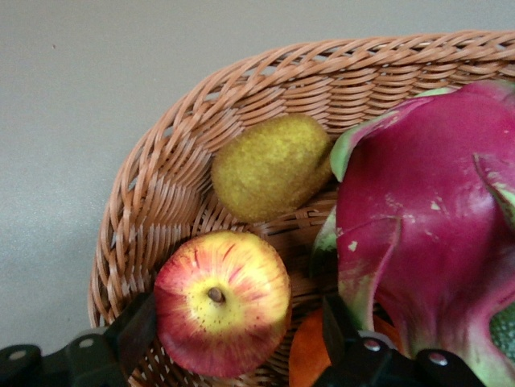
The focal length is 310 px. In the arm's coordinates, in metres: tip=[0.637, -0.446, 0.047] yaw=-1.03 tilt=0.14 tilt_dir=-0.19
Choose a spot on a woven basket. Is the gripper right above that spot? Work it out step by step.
Woven basket: at (162, 185)
Spot straight below the gripper: (240, 315)
Gap right in the image: about -0.038 m
Gap up in the image: about 0.068 m
Image right, in the arm's axes = (cos(yaw), sin(yaw)) = (cos(-1.03), sin(-1.03)) = (0.515, -0.857)
Image up, in the arm's axes = (-sin(yaw), cos(yaw)) = (0.857, 0.515)
Move = gap right * image right + gap up * image up = -0.038 * (0.515, -0.857) + 0.068 * (0.857, 0.515) = (0.039, 0.068) m
Goal = tip + move = (0.637, -0.446) + (0.039, 0.068) = (0.676, -0.378) m
Distance to move = sqrt(0.039^2 + 0.068^2) = 0.078 m
Lined up (within 0.02 m)? 0.078 >= 0.02, so no
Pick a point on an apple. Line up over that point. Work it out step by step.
Apple: at (220, 303)
Spot straight below the gripper: (240, 315)
Gap right in the image: about -0.009 m
Gap up in the image: about 0.011 m
Image right, in the arm's axes = (cos(yaw), sin(yaw)) = (cos(-1.03), sin(-1.03)) = (0.515, -0.857)
Image up, in the arm's axes = (-sin(yaw), cos(yaw)) = (0.857, 0.515)
Move = gap right * image right + gap up * image up = -0.009 * (0.515, -0.857) + 0.011 * (0.857, 0.515) = (0.005, 0.013) m
Goal = tip + move = (0.637, -0.446) + (0.005, 0.013) = (0.642, -0.433) m
Distance to move = sqrt(0.005^2 + 0.013^2) = 0.014 m
Lined up already (within 0.02 m)? 0.014 < 0.02, so yes
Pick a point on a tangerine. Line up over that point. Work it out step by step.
Tangerine: at (311, 355)
Spot straight below the gripper: (240, 315)
Gap right in the image: about 0.036 m
Gap up in the image: about -0.020 m
Image right, in the arm's axes = (cos(yaw), sin(yaw)) = (cos(-1.03), sin(-1.03)) = (0.515, -0.857)
Image up, in the arm's axes = (-sin(yaw), cos(yaw)) = (0.857, 0.515)
Move = gap right * image right + gap up * image up = 0.036 * (0.515, -0.857) + (-0.020) * (0.857, 0.515) = (0.001, -0.041) m
Goal = tip + move = (0.637, -0.446) + (0.001, -0.041) = (0.638, -0.487) m
Distance to move = sqrt(0.001^2 + (-0.041)^2) = 0.041 m
Lined up already (within 0.02 m)? 0.041 >= 0.02, so no
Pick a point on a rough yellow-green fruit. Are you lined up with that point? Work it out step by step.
Rough yellow-green fruit: at (271, 166)
Spot straight below the gripper: (240, 315)
Gap right in the image: about 0.015 m
Gap up in the image: about 0.076 m
Image right, in the arm's axes = (cos(yaw), sin(yaw)) = (cos(-1.03), sin(-1.03)) = (0.515, -0.857)
Image up, in the arm's axes = (-sin(yaw), cos(yaw)) = (0.857, 0.515)
Move = gap right * image right + gap up * image up = 0.015 * (0.515, -0.857) + 0.076 * (0.857, 0.515) = (0.073, 0.026) m
Goal = tip + move = (0.637, -0.446) + (0.073, 0.026) = (0.710, -0.420) m
Distance to move = sqrt(0.073^2 + 0.026^2) = 0.077 m
Lined up (within 0.02 m)? 0.077 >= 0.02, so no
